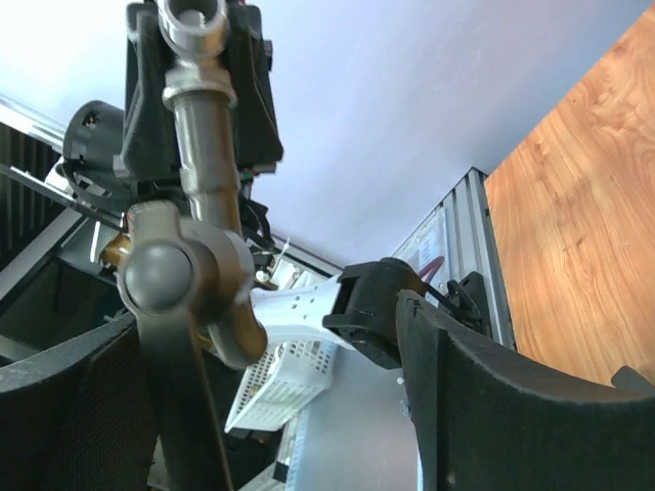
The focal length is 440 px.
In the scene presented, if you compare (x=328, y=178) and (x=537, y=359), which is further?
(x=328, y=178)

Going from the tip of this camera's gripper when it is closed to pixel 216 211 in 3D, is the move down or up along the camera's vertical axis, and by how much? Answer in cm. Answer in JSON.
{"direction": "up", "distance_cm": 3.0}

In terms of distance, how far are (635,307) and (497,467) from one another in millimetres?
299

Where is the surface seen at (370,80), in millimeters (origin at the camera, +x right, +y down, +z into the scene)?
(58, -222, 592)

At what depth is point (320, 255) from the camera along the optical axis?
81.8 cm

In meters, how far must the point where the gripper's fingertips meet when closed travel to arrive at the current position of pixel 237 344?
0.03

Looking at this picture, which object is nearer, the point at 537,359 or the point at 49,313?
the point at 537,359

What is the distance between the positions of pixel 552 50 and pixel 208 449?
1.962ft

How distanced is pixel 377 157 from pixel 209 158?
0.55 m

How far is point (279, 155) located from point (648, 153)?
322 mm

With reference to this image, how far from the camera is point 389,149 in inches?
25.89

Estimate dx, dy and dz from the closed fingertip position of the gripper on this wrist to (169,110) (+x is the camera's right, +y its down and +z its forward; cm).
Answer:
(-4.7, -6.9, 1.4)

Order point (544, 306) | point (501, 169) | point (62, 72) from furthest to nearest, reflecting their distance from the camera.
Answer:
point (62, 72) > point (501, 169) > point (544, 306)

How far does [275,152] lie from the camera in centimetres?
20.3

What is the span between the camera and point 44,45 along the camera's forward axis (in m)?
0.61

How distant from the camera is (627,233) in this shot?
343 millimetres

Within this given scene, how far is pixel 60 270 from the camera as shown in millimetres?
3794

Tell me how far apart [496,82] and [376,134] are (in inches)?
6.72

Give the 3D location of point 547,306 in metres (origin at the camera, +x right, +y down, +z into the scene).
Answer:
(0.188, 0.052, 0.386)

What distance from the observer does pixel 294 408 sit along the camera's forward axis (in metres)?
0.83

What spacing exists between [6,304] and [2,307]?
0.04 metres

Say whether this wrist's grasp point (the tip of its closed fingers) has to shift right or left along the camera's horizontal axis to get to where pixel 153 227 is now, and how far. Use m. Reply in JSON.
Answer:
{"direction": "left", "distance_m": 0.025}

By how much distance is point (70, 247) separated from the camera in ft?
12.63

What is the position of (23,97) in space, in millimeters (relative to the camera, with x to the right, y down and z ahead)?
(-490, -238, 678)

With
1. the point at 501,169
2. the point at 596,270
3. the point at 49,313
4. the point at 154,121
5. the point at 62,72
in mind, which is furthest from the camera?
the point at 49,313

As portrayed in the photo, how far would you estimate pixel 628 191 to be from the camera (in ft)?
1.19

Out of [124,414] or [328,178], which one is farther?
[328,178]
